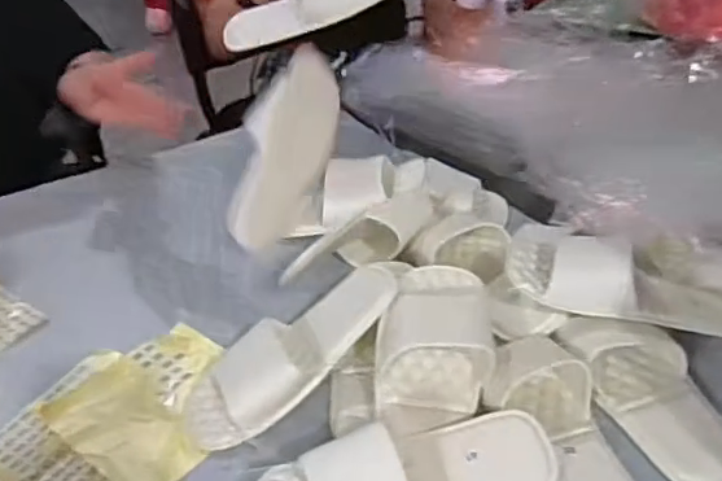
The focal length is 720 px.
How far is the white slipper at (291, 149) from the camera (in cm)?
84.1
